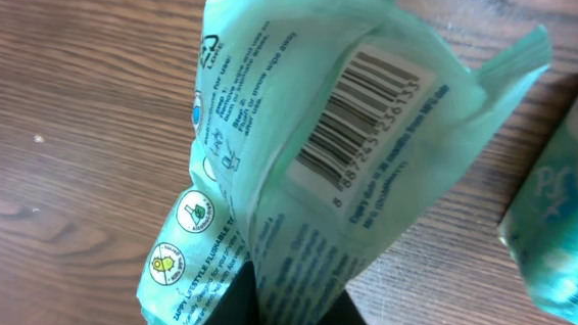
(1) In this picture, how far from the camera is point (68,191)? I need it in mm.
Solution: 204
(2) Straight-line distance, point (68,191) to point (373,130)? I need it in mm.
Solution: 210
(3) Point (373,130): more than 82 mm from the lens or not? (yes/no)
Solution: no
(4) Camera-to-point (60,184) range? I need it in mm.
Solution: 204
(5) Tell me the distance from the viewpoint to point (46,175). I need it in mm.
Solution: 204
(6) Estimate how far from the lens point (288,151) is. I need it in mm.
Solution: 67
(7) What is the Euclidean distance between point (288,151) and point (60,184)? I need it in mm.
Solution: 197
